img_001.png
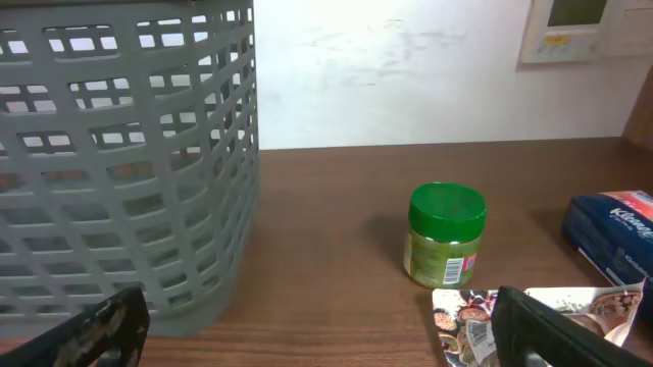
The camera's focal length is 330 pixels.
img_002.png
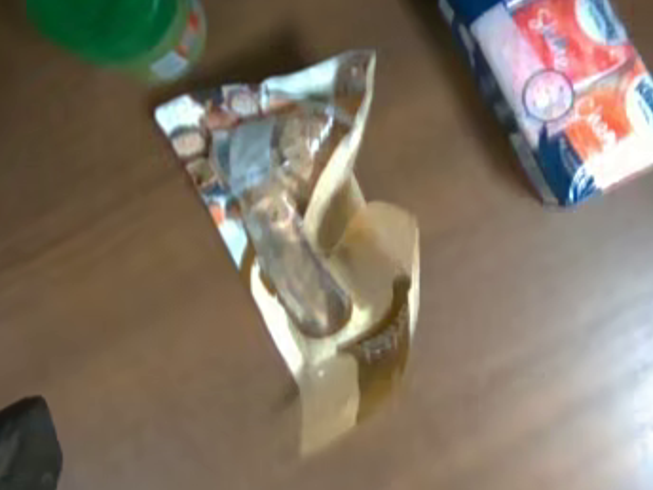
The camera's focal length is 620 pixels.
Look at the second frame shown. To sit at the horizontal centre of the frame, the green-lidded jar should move right.
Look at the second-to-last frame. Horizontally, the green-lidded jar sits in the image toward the right.
